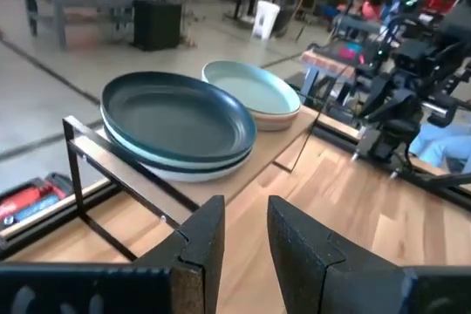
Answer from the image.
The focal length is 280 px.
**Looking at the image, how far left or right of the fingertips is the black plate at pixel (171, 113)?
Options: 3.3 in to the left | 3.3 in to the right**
3.3 in to the left

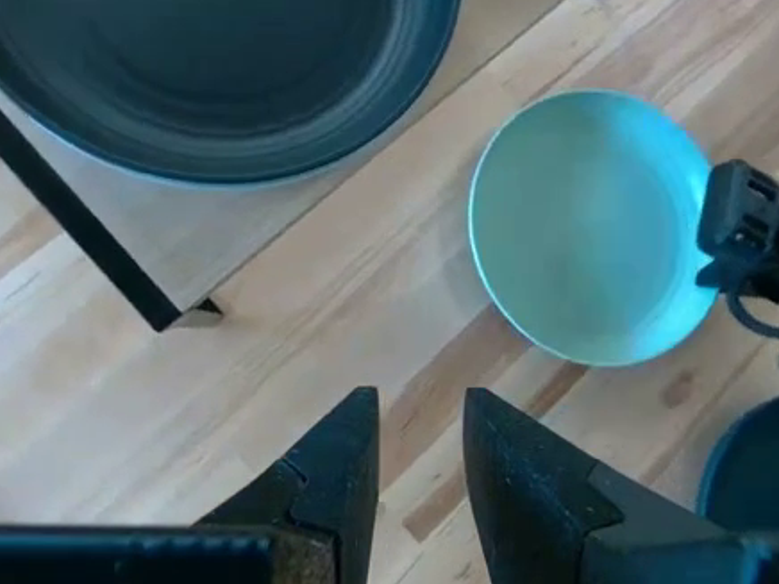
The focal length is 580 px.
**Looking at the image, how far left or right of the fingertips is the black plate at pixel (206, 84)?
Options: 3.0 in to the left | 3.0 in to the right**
3.0 in to the left

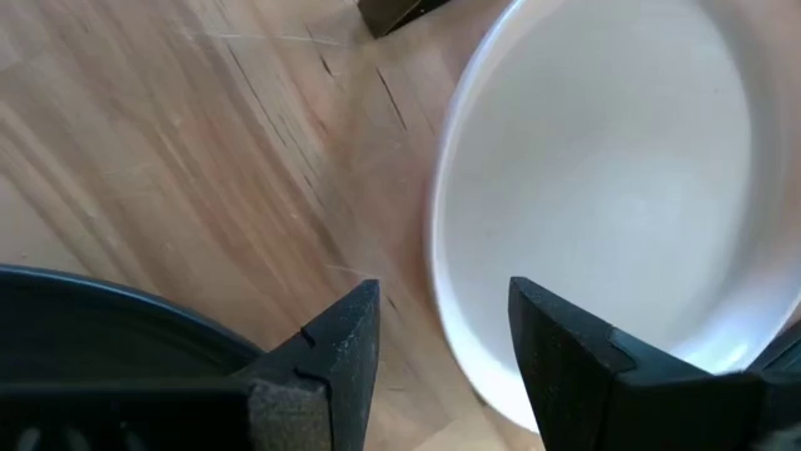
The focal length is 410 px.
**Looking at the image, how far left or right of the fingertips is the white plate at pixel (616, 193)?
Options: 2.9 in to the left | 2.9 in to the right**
2.9 in to the right

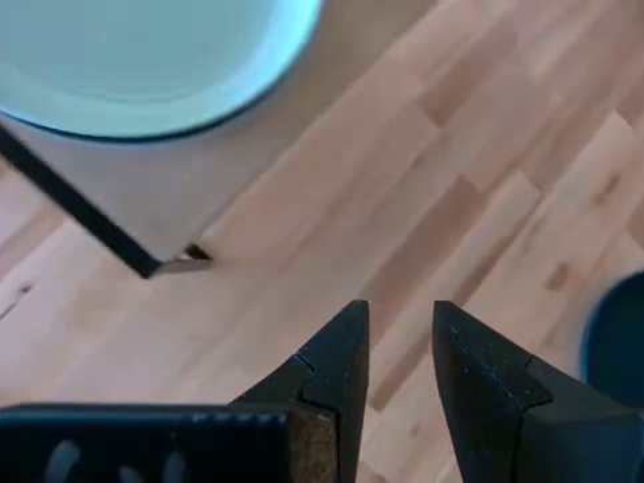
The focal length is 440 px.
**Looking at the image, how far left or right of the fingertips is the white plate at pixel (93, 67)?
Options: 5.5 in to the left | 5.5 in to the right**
5.5 in to the left

